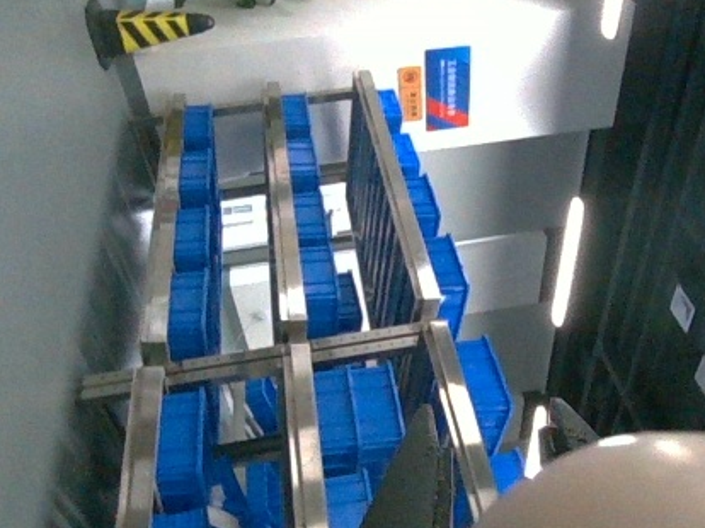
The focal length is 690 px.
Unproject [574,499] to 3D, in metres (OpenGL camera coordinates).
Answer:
(0.025, -0.027, -0.076)

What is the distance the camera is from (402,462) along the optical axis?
0.098 metres

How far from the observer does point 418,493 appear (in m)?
0.089

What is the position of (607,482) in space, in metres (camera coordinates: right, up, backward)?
(0.029, -0.025, -0.077)

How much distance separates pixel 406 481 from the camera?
0.090 m

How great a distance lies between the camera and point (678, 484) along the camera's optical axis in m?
0.073

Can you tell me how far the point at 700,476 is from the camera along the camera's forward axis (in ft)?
0.241

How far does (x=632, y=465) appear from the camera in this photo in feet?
0.254

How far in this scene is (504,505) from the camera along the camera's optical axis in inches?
3.28

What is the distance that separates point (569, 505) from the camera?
7.6cm

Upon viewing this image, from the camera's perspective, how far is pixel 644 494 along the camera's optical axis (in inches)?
2.90

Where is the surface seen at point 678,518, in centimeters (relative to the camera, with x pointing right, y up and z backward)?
(3.5, -2.7, -7.0)
